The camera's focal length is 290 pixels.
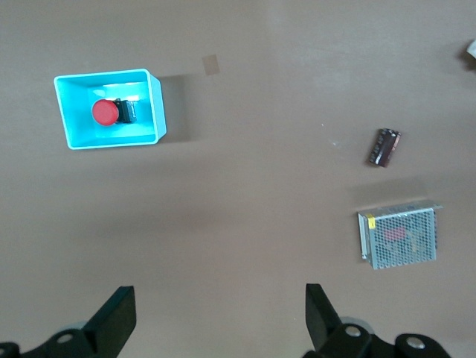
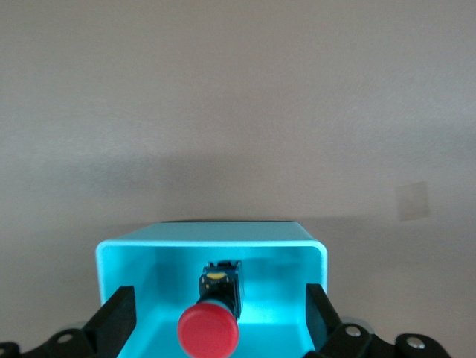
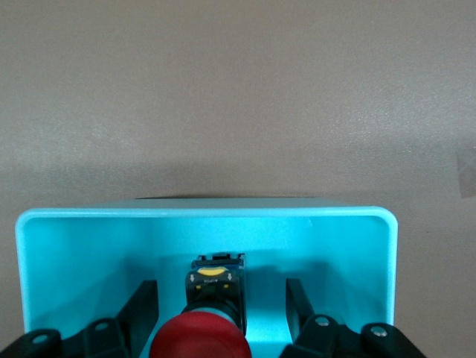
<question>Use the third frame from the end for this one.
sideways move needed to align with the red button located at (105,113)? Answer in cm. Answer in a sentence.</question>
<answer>To be in line with the red button located at (105,113), the fingertips should slide 18.8 centimeters left.</answer>
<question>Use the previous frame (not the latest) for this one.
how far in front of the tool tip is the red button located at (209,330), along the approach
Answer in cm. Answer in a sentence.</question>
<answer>Only counting the approach direction, the red button located at (209,330) is forward of the fingertip plane by 0.5 centimeters.</answer>
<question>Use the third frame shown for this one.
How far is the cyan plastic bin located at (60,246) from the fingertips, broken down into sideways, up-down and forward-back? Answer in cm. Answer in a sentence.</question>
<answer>Your fingertips get to the cyan plastic bin located at (60,246) if you move the hand 6.8 centimeters left, 3.8 centimeters up and 3.8 centimeters back.</answer>
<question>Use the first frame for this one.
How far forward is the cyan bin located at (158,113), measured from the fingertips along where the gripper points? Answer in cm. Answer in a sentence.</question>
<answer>Looking down the gripper's axis, the fingertips are behind the cyan bin located at (158,113) by 30.2 centimeters.</answer>
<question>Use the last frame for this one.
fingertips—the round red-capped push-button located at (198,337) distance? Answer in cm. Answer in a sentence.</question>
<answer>The separation between the fingertips and the round red-capped push-button located at (198,337) measures 6.6 centimeters.</answer>
